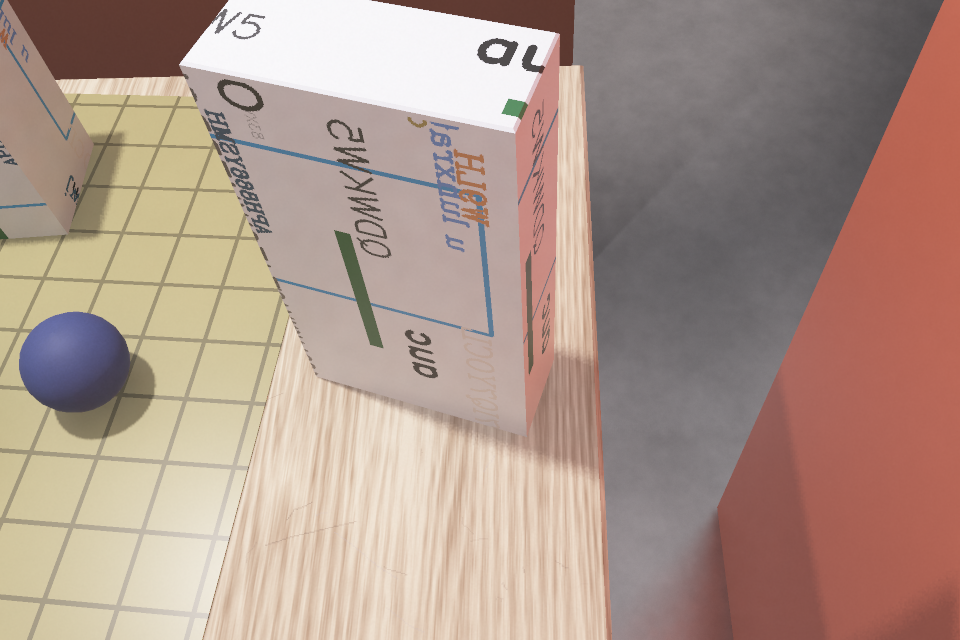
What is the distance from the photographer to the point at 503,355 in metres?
0.289

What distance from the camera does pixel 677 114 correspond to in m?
1.327

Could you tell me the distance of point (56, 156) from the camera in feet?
1.312

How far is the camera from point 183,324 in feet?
1.228

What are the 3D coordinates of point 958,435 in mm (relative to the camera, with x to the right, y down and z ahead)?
(228, 55, 414)

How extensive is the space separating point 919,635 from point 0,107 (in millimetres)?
508

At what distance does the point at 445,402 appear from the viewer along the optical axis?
1.096 feet

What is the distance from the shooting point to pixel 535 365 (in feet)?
1.024

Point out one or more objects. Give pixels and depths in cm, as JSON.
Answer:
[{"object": "ball", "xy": [74, 362], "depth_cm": 32.5}]

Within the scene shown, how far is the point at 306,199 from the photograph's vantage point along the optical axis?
0.829 feet

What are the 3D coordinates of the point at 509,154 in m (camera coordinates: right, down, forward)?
(0.007, -0.040, 0.208)

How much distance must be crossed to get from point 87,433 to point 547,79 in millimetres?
241

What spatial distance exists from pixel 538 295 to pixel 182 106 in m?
0.262

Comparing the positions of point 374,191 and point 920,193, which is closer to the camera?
point 374,191

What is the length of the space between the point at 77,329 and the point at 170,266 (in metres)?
0.070

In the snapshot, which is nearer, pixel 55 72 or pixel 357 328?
pixel 357 328

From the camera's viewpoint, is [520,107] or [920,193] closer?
[520,107]

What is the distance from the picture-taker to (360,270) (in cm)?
27.5
